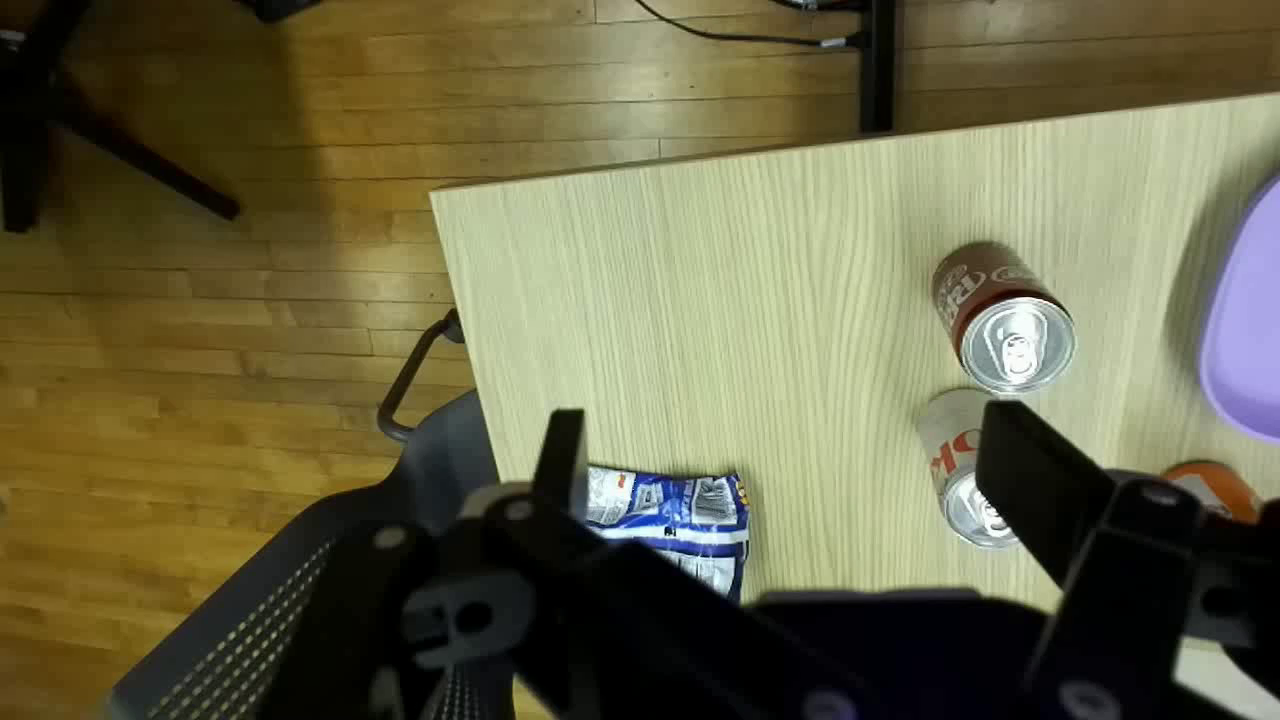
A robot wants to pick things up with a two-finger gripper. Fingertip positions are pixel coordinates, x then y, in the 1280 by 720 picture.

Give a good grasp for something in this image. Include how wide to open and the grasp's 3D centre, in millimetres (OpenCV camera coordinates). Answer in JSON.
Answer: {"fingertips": [[938, 359], [1073, 286]], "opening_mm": 77, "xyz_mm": [195, -15, 400]}

